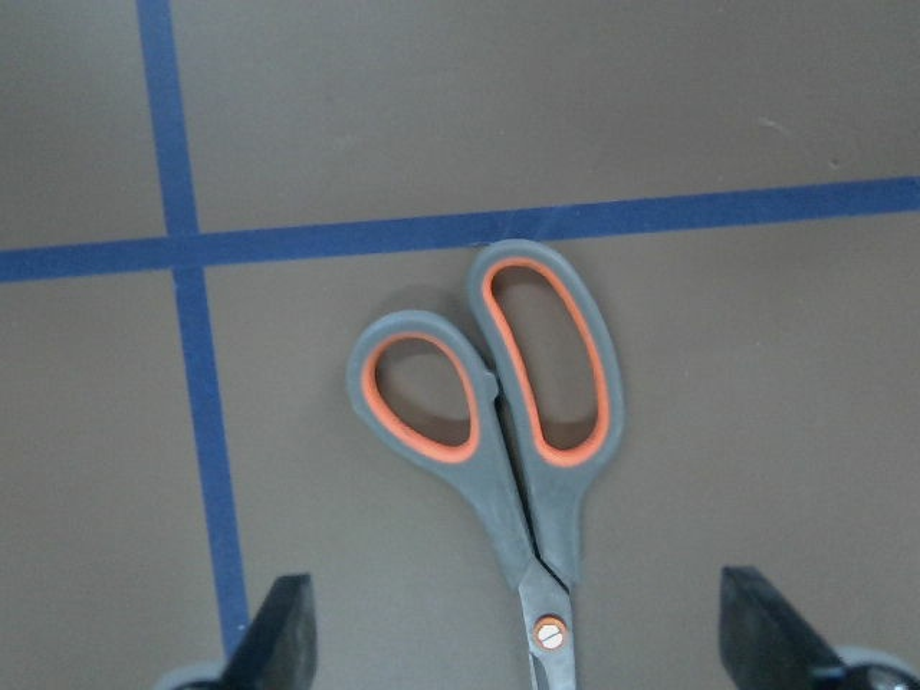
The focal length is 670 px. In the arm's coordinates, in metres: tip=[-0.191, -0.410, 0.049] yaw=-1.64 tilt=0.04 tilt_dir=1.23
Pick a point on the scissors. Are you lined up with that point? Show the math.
Scissors: pixel (535, 538)
Spot straight below the gripper: (508, 522)
Gap right in the image ≈ 0.008 m
Gap up in the image ≈ -0.005 m
Image right, in the arm's axes = (cos(yaw), sin(yaw)) = (cos(-1.64), sin(-1.64)) = (-0.069, -0.998)
Image up, in the arm's axes = (-sin(yaw), cos(yaw)) = (0.998, -0.069)
Move = gap right · image right + gap up · image up = 0.008 · (-0.069, -0.998) + (-0.005) · (0.998, -0.069) = (-0.006, -0.008) m
Goal = tip + move = (-0.191, -0.410) + (-0.006, -0.008) = (-0.197, -0.418) m
Distance to move = √((-0.006)² + (-0.008)²) = 0.010 m
Lined up (within 0.02 m)? 0.010 < 0.02, so yes
